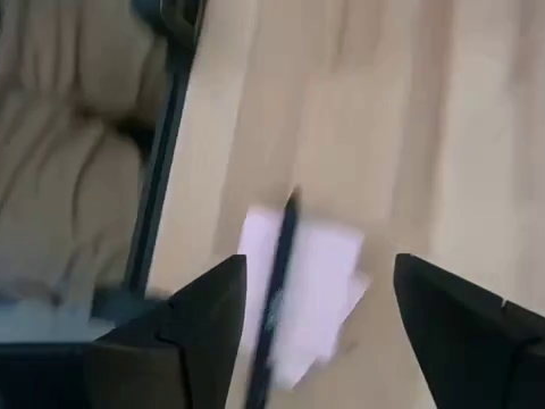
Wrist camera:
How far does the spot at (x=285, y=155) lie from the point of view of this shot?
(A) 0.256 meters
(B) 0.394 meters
(A) 0.256 meters
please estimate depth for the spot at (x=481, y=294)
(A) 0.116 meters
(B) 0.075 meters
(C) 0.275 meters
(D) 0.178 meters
(B) 0.075 meters
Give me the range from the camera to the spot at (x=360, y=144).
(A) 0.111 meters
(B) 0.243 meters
(B) 0.243 meters
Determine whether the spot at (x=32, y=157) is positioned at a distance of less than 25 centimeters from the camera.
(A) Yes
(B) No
(B) No
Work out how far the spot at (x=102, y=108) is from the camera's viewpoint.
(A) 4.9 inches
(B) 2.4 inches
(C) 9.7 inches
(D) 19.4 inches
(D) 19.4 inches
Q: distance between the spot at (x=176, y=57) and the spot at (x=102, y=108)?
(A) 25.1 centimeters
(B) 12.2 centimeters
(A) 25.1 centimeters
